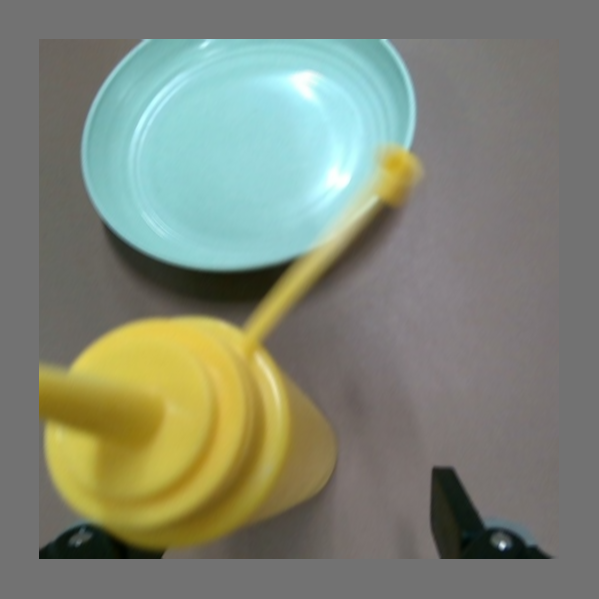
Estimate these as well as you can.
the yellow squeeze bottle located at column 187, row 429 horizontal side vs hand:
Left
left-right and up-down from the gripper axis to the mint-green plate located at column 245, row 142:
4.8cm left, 15.5cm up
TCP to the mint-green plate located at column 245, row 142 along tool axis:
13.6cm
